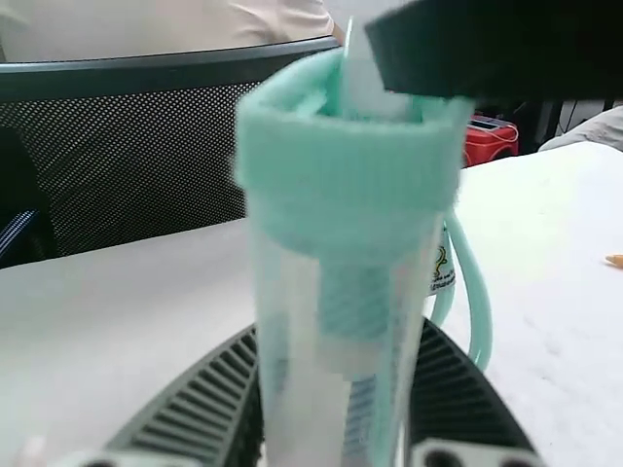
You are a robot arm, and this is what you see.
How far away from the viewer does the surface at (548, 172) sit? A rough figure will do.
565 mm
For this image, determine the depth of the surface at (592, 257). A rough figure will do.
392 mm
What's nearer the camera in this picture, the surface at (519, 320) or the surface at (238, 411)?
the surface at (238, 411)
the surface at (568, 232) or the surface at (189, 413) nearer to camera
the surface at (189, 413)
